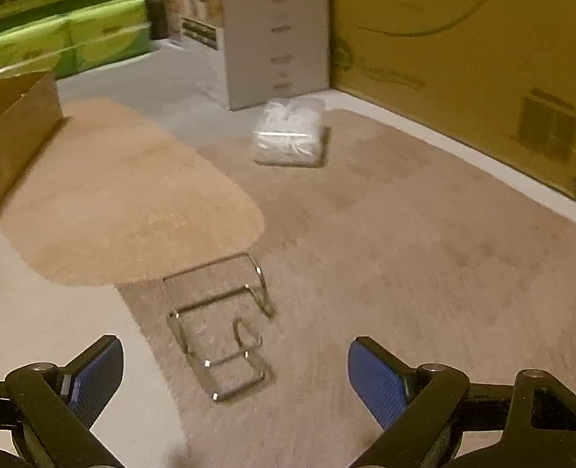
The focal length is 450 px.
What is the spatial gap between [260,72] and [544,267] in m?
0.343

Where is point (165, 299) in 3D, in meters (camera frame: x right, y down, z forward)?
(-0.072, 0.039, 0.266)

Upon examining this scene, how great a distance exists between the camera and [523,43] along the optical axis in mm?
324

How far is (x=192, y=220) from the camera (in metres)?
0.326

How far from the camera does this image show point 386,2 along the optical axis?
417 millimetres

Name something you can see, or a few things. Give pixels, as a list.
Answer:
- bent wire rack [218,299]

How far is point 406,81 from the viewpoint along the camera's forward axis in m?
0.446

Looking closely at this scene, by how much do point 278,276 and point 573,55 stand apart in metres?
0.284

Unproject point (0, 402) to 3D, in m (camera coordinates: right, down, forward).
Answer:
(-0.055, 0.034, 0.074)

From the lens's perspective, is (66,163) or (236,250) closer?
(236,250)

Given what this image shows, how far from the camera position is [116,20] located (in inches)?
24.61

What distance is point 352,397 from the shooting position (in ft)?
0.702

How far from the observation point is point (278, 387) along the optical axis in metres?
0.219

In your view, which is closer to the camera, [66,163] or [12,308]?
[12,308]

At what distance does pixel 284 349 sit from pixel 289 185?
15.9 cm

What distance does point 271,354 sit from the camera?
23.5cm

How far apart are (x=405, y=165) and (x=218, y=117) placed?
0.204 meters
